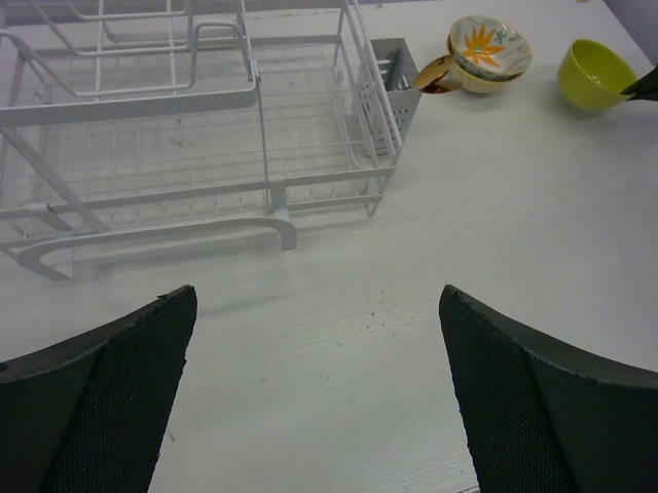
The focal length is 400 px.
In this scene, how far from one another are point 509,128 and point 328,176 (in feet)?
1.131

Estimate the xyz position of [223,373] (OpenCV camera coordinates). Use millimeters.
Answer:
(-113, 125, 403)

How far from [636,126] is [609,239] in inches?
9.11

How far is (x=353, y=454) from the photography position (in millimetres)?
385

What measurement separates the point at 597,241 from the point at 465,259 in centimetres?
19.1

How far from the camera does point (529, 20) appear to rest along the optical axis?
2.316 feet

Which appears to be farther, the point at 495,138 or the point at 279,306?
the point at 495,138

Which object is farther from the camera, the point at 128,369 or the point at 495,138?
the point at 495,138

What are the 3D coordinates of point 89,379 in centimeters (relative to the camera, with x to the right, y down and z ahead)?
(-5.3, 2.8, 8.6)

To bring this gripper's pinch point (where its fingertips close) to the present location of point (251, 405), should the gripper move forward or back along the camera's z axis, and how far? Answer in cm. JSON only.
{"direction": "forward", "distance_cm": 24.6}

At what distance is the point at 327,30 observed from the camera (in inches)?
24.85

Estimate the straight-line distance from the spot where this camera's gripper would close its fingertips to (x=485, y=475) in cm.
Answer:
7.3

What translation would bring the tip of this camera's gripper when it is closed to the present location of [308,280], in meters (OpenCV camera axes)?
(-0.022, 0.011, 0.306)

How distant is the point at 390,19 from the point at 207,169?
1.351ft

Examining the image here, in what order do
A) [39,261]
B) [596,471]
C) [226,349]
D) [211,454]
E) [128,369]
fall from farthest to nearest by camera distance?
1. [226,349]
2. [211,454]
3. [39,261]
4. [128,369]
5. [596,471]

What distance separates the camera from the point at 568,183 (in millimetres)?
558

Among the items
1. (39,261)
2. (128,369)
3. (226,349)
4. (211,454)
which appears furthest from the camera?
(226,349)

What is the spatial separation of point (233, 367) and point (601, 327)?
427 millimetres

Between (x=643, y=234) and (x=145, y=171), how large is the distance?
0.655m

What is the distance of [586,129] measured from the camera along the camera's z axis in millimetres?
606

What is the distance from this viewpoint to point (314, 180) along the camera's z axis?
1.290ft

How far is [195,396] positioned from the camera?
39.1 centimetres

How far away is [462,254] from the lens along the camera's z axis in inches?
19.33

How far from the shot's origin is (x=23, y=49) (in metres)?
0.496

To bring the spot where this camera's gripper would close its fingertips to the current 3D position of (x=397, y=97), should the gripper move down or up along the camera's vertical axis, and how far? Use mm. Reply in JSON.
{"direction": "up", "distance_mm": 190}

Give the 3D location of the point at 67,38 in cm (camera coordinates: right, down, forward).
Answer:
(-37.5, -29.5, 55.3)

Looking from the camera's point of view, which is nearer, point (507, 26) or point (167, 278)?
point (167, 278)
